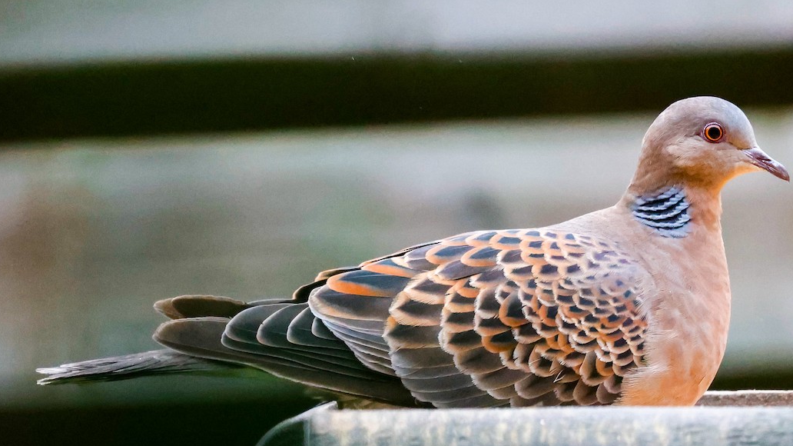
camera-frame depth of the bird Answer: That's 51.6 cm.
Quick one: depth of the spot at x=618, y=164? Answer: Around 69.3 cm.
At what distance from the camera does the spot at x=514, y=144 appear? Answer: I'd say 69.1 cm.
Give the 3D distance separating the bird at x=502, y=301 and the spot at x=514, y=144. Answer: My estimate is 19.5 cm.
